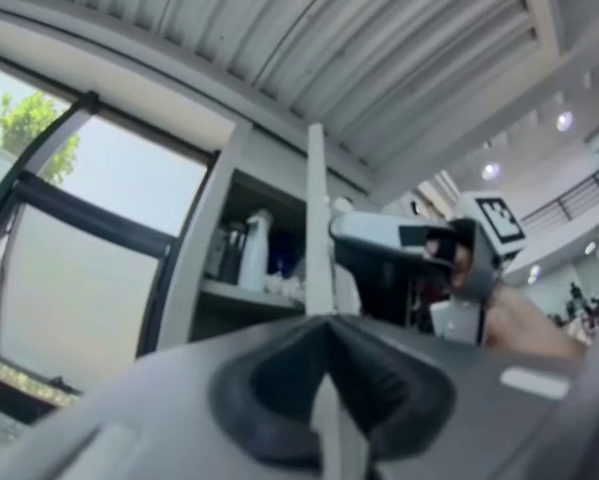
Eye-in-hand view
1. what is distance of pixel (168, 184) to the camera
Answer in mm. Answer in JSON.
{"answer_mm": 1027}
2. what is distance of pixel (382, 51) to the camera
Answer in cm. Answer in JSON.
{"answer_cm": 83.7}
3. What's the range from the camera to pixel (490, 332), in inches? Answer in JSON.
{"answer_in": 5.0}
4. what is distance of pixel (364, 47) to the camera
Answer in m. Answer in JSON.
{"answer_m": 0.841}
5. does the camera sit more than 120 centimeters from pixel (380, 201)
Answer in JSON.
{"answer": true}
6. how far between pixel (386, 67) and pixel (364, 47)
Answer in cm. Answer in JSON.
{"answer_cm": 19.3}
